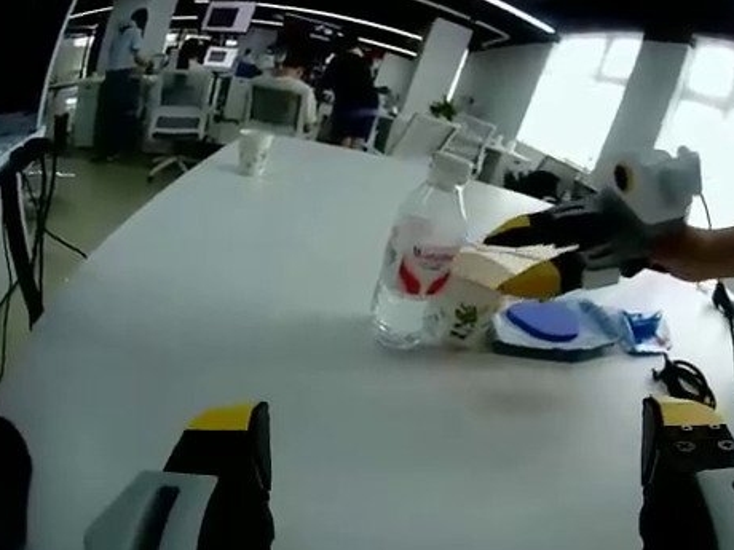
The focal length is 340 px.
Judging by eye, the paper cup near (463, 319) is 31 centimetres from the camera.
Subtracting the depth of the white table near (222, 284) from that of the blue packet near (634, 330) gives 5 centimetres.
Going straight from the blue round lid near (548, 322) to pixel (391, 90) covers 586 centimetres.
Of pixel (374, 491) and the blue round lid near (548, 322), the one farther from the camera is the blue round lid near (548, 322).
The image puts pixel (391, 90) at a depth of 524 centimetres.
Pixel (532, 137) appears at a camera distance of 373 centimetres.
